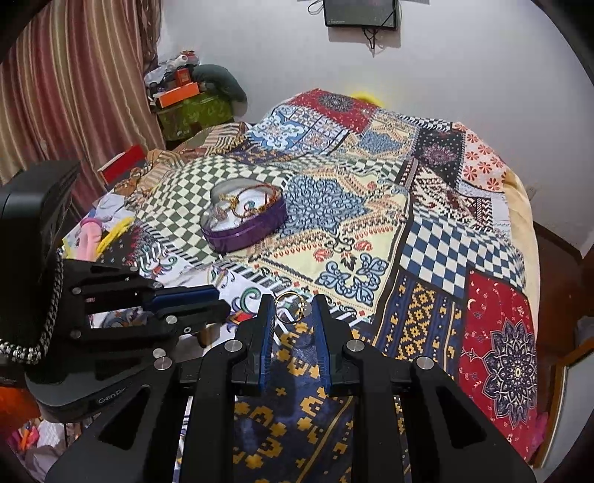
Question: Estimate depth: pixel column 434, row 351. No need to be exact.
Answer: approximately 0.15 metres

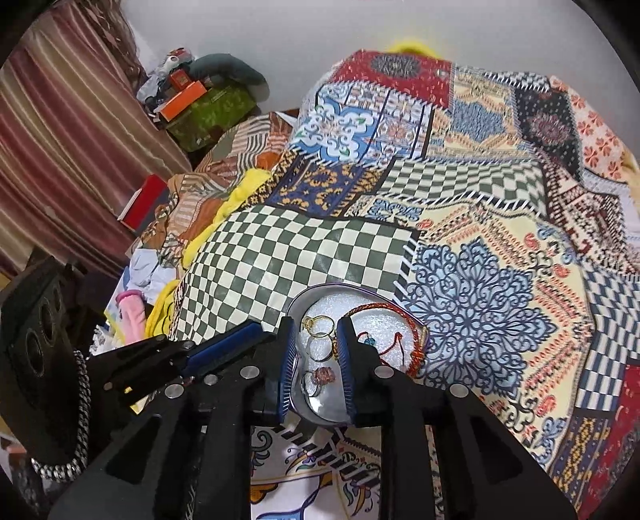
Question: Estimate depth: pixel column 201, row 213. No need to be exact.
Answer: approximately 0.68 metres

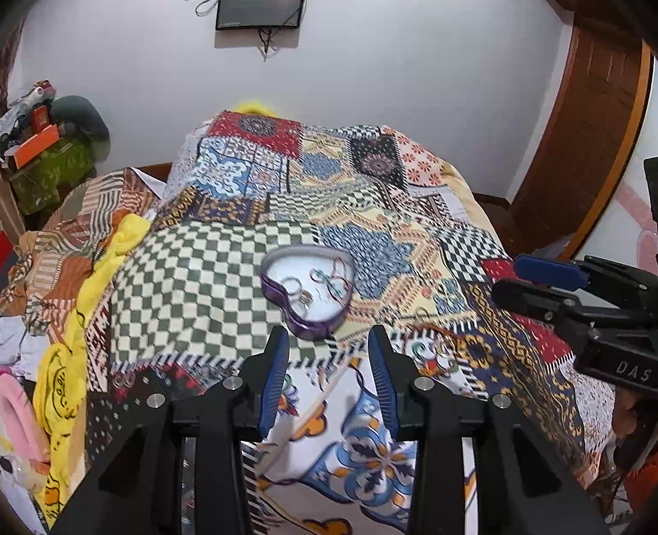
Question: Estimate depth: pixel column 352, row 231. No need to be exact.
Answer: approximately 0.36 metres

